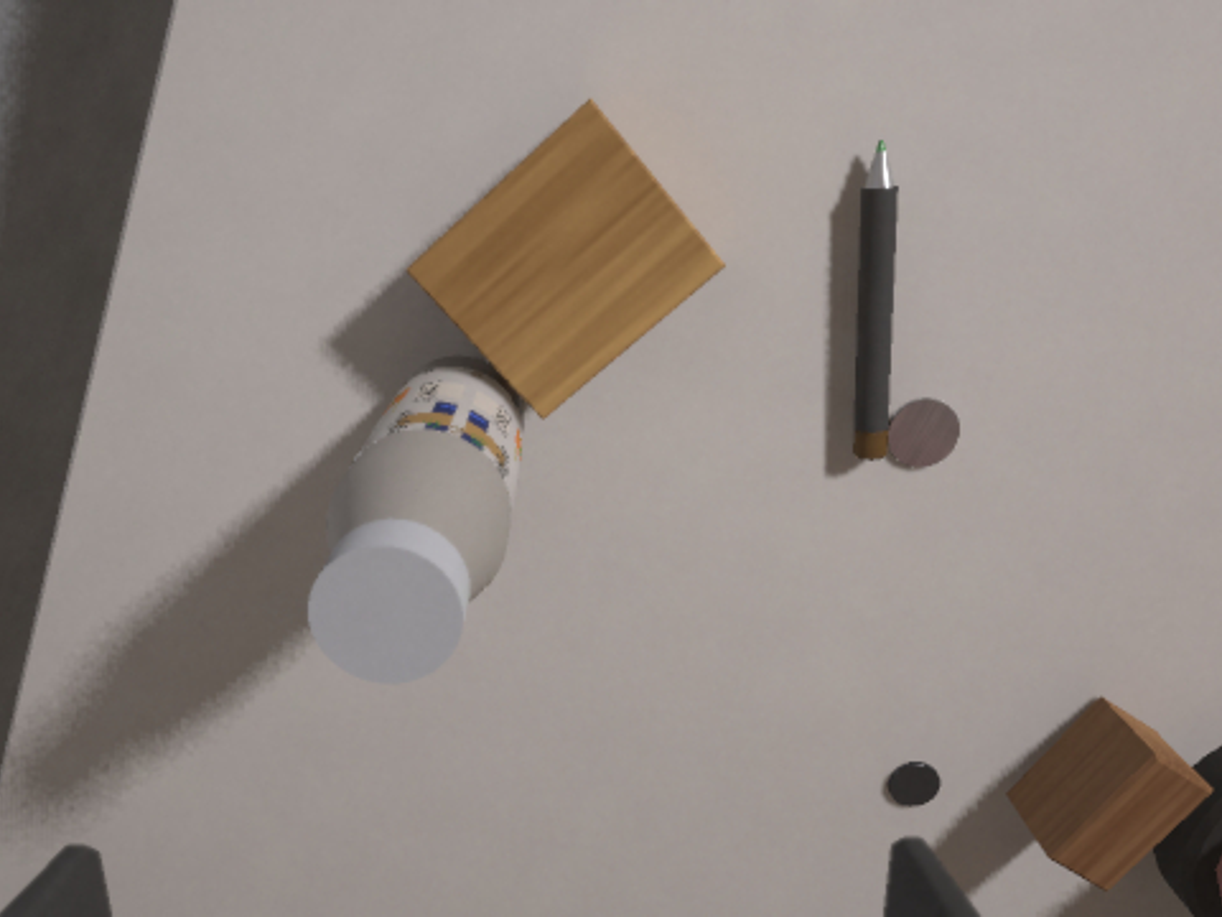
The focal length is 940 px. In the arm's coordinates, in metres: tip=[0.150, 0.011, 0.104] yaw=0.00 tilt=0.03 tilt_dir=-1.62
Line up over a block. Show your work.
Block: at (566, 261)
Going straight down, the gripper lands at: (539, 426)
Gap right in the picture ~ 0.010 m
Gap up in the picture ~ 0.057 m
Picture right, in the arm's axes = (cos(yaw), sin(yaw)) = (cos(0.00), sin(0.00)) = (1.000, 0.000)
Picture up, in the arm's axes = (-sin(yaw), cos(yaw)) = (0.000, 1.000)
Move = gap right * picture right + gap up * picture up = 0.010 * (1.000, 0.000) + 0.057 * (0.000, 1.000) = (0.010, 0.057) m
Goal = tip + move = (0.150, 0.011) + (0.010, 0.057) = (0.160, 0.068) m
Length of the move = sqrt(0.010**2 + 0.057**2) = 0.058 m
Lined up already (within 0.02 m)? 0.058 >= 0.02, so no
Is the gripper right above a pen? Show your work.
Pen: at (874, 309)
Going straight down, the gripper lands at: (539, 426)
Gap right in the picture ~ 0.103 m
Gap up in the picture ~ 0.039 m
Picture right, in the arm's axes = (cos(yaw), sin(yaw)) = (cos(0.00), sin(0.00)) = (1.000, 0.000)
Picture up, in the arm's axes = (-sin(yaw), cos(yaw)) = (0.000, 1.000)
Move = gap right * picture right + gap up * picture up = 0.103 * (1.000, 0.000) + 0.039 * (0.000, 1.000) = (0.103, 0.039) m
Goal = tip + move = (0.150, 0.011) + (0.103, 0.039) = (0.253, 0.050) m
Length of the move = sqrt(0.103**2 + 0.039**2) = 0.110 m
Lined up (within 0.02 m)? 0.110 >= 0.02, so no
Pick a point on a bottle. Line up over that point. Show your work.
Bottle: at (418, 523)
Going straight down, the gripper lands at: (539, 426)
Gap right in the picture ~ -0.020 m
Gap up in the picture ~ 0.016 m (measured in the arm's xy plane; from this camera angle, the point appears below the landing spot)
Picture right, in the arm's axes = (cos(yaw), sin(yaw)) = (cos(0.00), sin(0.00)) = (1.000, 0.000)
Picture up, in the arm's axes = (-sin(yaw), cos(yaw)) = (0.000, 1.000)
Move = gap right * picture right + gap up * picture up = -0.020 * (1.000, 0.000) + 0.016 * (0.000, 1.000) = (-0.020, 0.016) m
Goal = tip + move = (0.150, 0.011) + (-0.020, 0.016) = (0.130, 0.027) m
Length of the move = sqrt((-0.020)**2 + 0.016**2) = 0.026 m
Lined up already (within 0.02 m)? 0.026 >= 0.02, so no
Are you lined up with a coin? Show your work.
Coin: at (922, 431)
Going straight down, the gripper lands at: (539, 426)
Gap right in the picture ~ 0.125 m
Gap up in the picture ~ -0.002 m
Picture right, in the arm's axes = (cos(yaw), sin(yaw)) = (cos(0.00), sin(0.00)) = (1.000, 0.000)
Picture up, in the arm's axes = (-sin(yaw), cos(yaw)) = (0.000, 1.000)
Move = gap right * picture right + gap up * picture up = 0.125 * (1.000, 0.000) + (-0.002) * (0.000, 1.000) = (0.125, -0.002) m
Goal = tip + move = (0.150, 0.011) + (0.125, -0.002) = (0.275, 0.009) m
Length of the move = sqrt(0.125**2 + (-0.002)**2) = 0.125 m
Lined up (within 0.02 m)? 0.125 >= 0.02, so no
